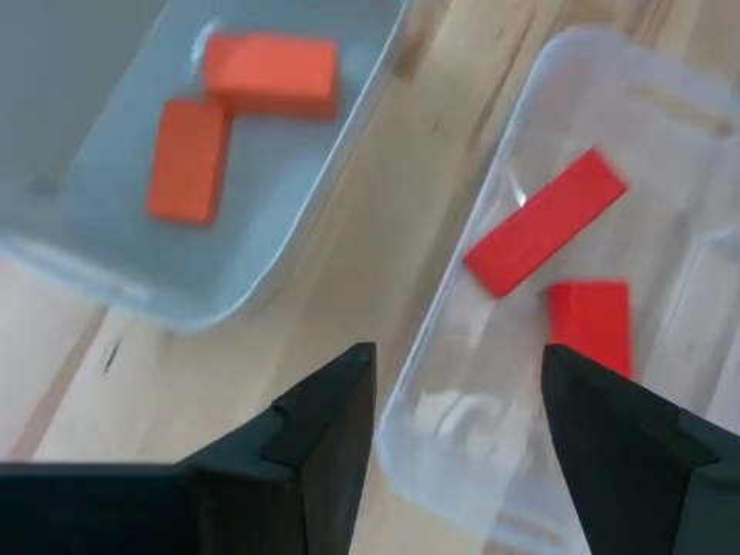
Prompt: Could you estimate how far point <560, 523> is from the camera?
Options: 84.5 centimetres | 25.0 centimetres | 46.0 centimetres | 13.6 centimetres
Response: 25.0 centimetres

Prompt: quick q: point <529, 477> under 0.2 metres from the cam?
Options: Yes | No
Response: No

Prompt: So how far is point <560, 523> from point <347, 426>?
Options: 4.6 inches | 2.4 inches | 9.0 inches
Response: 9.0 inches

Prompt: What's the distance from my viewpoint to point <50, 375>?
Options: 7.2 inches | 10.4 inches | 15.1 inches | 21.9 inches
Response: 10.4 inches

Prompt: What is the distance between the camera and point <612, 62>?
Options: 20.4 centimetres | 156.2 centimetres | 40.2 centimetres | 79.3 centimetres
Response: 20.4 centimetres

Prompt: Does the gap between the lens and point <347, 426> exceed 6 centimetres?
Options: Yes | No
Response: Yes

